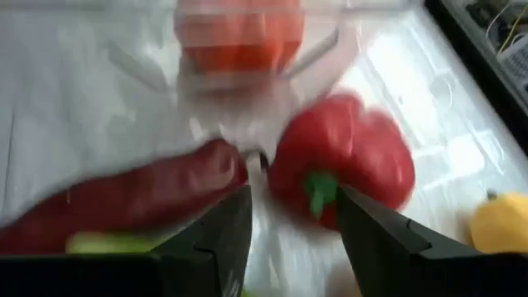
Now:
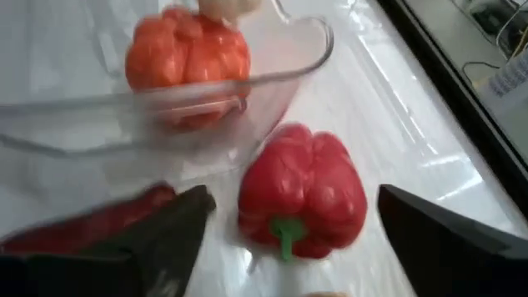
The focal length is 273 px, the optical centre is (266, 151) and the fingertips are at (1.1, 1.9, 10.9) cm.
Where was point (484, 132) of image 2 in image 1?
[509, 103]
